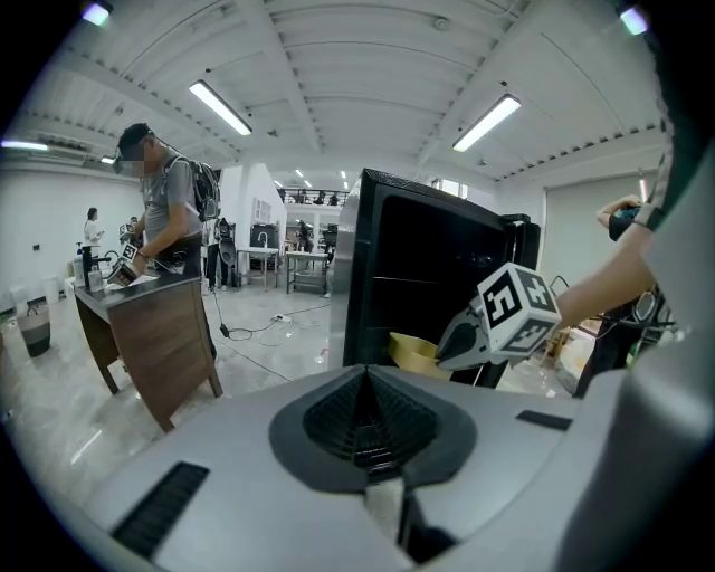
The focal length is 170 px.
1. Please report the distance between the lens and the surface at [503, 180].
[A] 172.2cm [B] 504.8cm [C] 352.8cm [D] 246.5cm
[D]
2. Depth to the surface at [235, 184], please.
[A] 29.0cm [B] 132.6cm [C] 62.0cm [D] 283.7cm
[D]
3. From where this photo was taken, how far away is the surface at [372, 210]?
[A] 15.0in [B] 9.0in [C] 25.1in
[B]
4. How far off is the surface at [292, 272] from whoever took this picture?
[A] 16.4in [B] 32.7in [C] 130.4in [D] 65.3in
[C]
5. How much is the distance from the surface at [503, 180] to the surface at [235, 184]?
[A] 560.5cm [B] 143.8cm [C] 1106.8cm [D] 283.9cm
[A]
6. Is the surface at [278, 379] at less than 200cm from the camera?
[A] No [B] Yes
[B]
